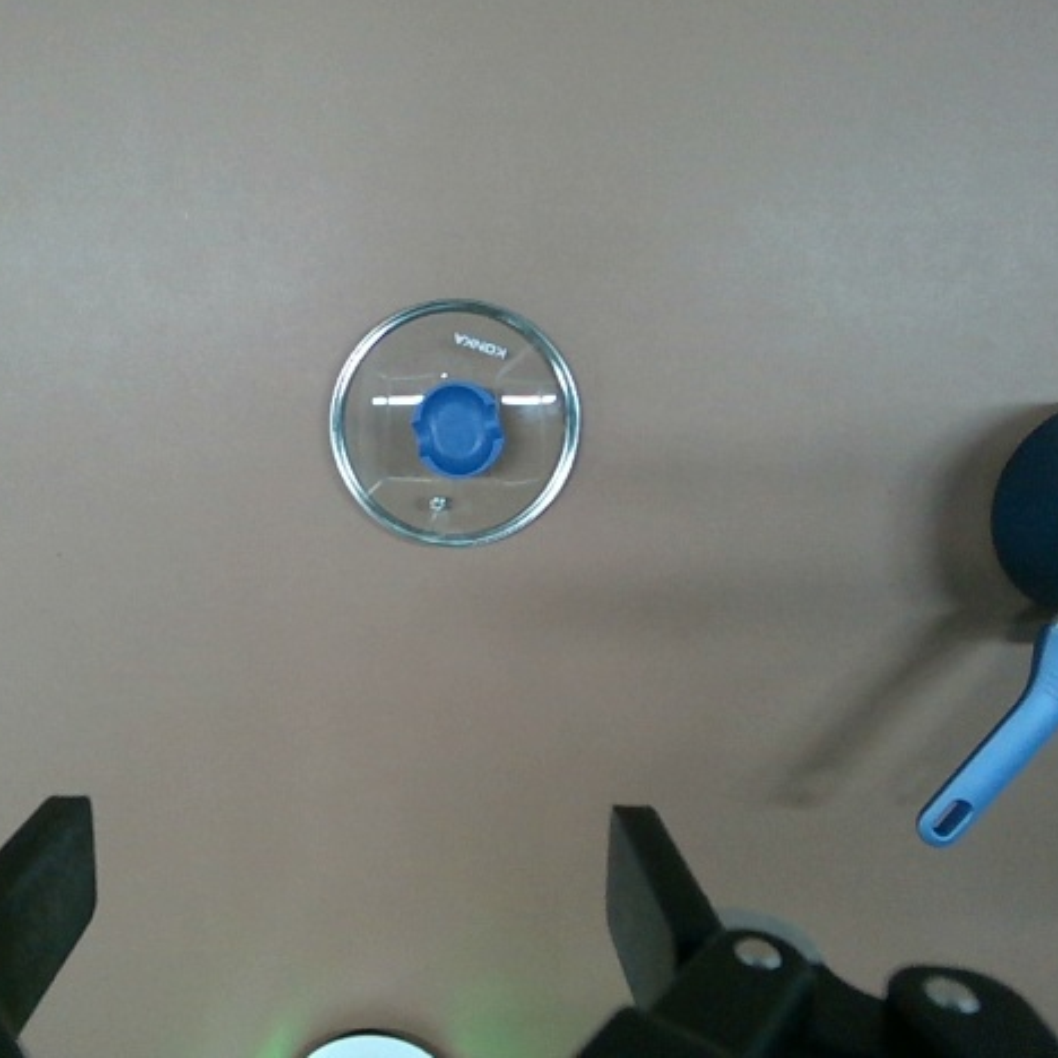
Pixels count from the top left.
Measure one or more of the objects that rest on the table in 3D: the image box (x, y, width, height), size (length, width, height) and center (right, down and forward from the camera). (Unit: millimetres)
- glass pot lid: [330, 301, 251, 244]; [169, 165, 57]; [-48, -67, 585] mm

